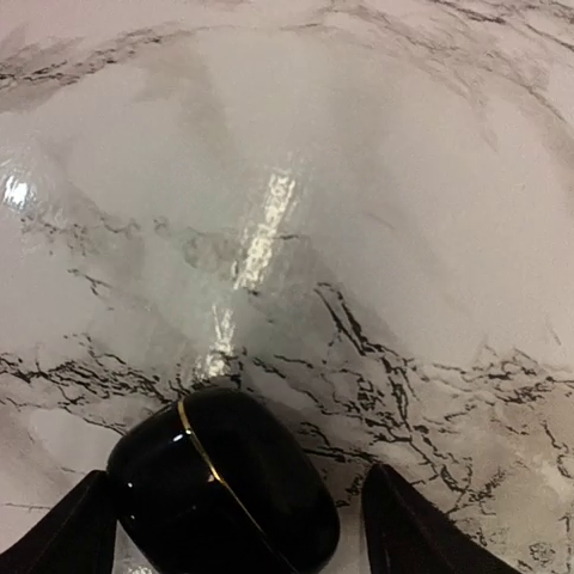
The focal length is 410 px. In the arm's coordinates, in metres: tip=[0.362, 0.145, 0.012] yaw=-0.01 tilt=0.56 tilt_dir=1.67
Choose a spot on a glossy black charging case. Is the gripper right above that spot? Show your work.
Glossy black charging case: pixel (219, 493)
Where the gripper would land: (241, 492)
Error right in the picture ≈ -0.003 m
Error up in the picture ≈ 0.008 m
Picture right, in the arm's axes = (cos(yaw), sin(yaw)) = (cos(-0.01), sin(-0.01)) = (1.000, -0.010)
Picture up, in the arm's axes = (-sin(yaw), cos(yaw)) = (0.010, 1.000)
Move = error right × picture right + error up × picture up = -0.003 × (1.000, -0.010) + 0.008 × (0.010, 1.000) = (-0.003, 0.008) m
Target = tip + move = (0.362, 0.145) + (-0.003, 0.008) = (0.359, 0.153) m
Length of the move = √((-0.003)² + 0.008²) = 0.009 m
Lined up (within 0.02 m)? 0.009 < 0.02, so yes
